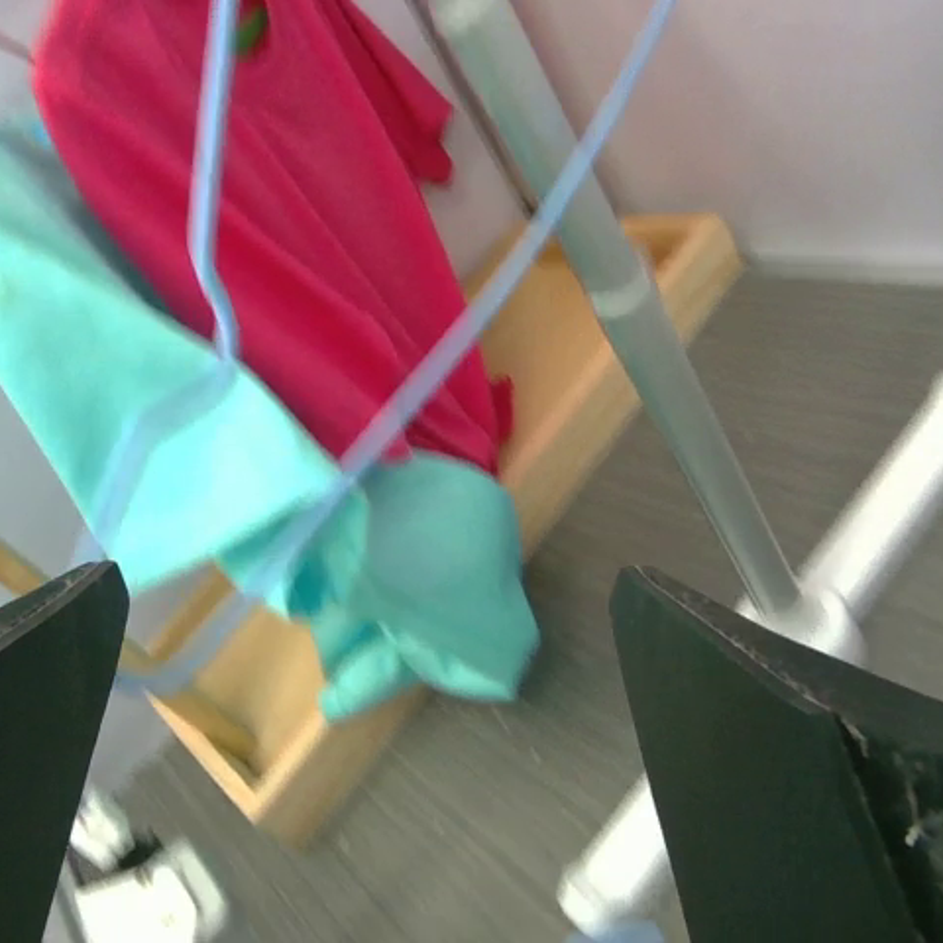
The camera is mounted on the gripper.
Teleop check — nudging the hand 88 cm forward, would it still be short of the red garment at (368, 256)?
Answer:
No
